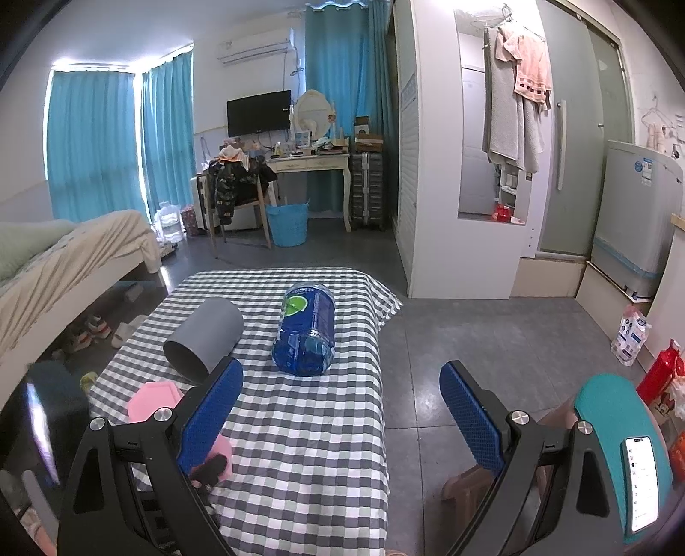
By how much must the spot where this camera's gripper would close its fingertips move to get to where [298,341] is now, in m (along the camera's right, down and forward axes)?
(-0.046, 0.019, 0.132)

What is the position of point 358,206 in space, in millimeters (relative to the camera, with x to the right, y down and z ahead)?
(145, -724, 2279)

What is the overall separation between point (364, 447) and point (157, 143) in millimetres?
3946

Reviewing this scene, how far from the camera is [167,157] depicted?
8.497 ft

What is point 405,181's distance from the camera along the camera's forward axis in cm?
152.3

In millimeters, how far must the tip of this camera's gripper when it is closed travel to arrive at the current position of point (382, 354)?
924

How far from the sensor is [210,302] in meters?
0.307

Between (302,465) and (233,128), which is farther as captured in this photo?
(233,128)

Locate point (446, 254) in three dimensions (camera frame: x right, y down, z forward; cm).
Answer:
(50.9, -16.0, 121.8)

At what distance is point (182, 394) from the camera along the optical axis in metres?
0.164

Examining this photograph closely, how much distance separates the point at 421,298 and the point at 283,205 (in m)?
1.891

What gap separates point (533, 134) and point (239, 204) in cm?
184.1

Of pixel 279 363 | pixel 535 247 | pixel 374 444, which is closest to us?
pixel 374 444

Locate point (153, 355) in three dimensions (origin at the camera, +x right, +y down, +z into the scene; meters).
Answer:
(-0.278, 0.101, 0.308)

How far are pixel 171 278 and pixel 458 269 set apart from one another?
191.1cm

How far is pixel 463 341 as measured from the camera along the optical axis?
1051 millimetres

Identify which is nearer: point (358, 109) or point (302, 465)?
point (302, 465)

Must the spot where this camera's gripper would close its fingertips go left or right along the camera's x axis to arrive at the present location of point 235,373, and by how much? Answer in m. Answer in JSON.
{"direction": "left", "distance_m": 0.048}

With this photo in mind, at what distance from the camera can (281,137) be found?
235.7cm

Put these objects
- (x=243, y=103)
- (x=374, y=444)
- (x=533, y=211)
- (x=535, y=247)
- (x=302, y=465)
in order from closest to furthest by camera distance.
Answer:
(x=302, y=465) < (x=374, y=444) < (x=533, y=211) < (x=535, y=247) < (x=243, y=103)

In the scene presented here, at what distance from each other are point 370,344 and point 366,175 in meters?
2.061

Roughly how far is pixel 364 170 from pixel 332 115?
72.1 cm

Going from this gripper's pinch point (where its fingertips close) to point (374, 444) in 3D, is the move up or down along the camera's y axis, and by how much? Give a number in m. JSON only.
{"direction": "down", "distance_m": 0.108}

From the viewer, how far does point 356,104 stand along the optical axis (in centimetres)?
213.6

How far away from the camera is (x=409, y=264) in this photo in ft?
4.510

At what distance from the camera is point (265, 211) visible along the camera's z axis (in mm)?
1892
